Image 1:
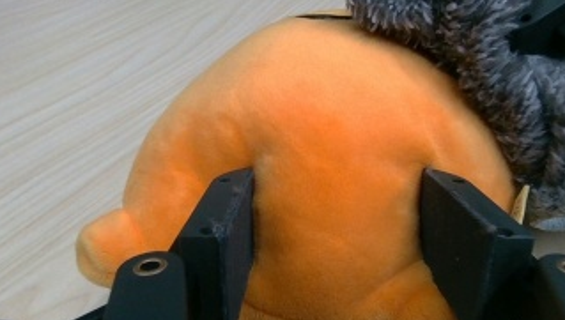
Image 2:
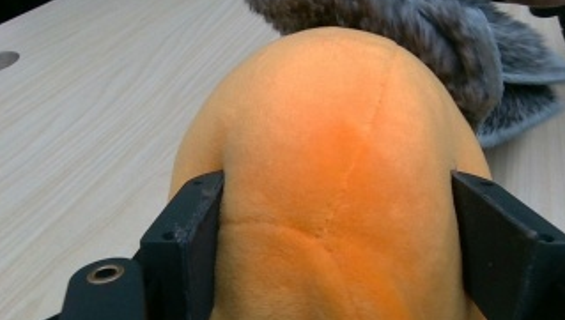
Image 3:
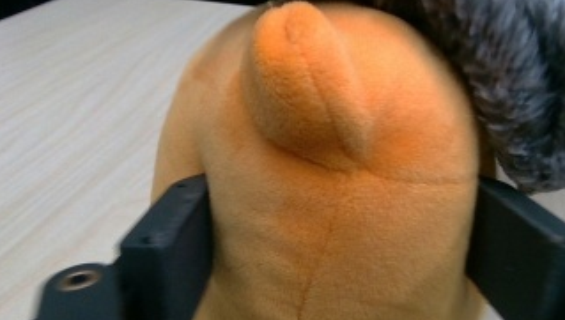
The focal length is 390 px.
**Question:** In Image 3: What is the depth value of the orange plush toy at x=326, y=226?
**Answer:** 2.9 inches

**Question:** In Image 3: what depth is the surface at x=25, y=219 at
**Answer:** 8.9 inches

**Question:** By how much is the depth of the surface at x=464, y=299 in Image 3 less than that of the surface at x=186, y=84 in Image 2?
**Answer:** 9.3 inches

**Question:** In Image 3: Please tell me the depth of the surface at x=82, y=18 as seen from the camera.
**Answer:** 19.0 inches

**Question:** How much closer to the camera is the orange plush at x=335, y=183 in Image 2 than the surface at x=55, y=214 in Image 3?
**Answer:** 6.0 inches

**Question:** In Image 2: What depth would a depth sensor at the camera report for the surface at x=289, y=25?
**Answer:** 5.6 inches

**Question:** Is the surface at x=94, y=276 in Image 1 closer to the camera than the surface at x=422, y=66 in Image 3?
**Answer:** no

